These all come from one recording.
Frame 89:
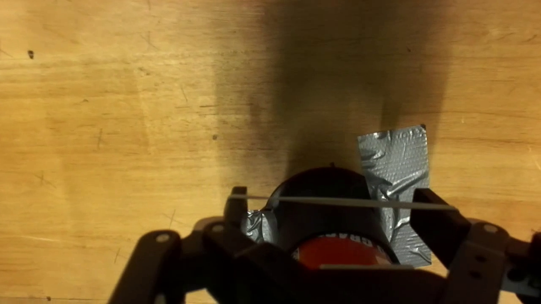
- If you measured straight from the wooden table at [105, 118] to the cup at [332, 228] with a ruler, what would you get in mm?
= 185
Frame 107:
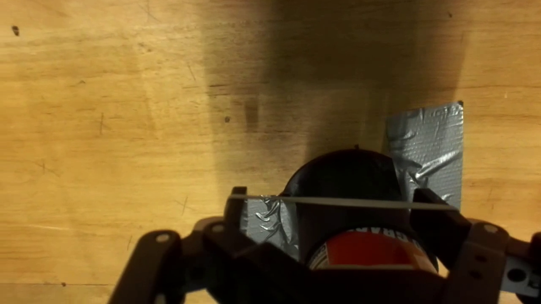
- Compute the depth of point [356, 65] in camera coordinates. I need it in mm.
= 193
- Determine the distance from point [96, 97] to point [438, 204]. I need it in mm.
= 217
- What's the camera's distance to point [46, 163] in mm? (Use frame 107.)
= 241
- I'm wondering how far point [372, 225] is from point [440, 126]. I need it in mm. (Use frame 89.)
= 92
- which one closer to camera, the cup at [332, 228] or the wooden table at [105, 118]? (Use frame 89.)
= cup
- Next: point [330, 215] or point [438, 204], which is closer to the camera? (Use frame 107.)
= point [438, 204]
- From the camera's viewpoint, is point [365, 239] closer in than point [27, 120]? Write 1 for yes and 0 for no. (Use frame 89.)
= 1
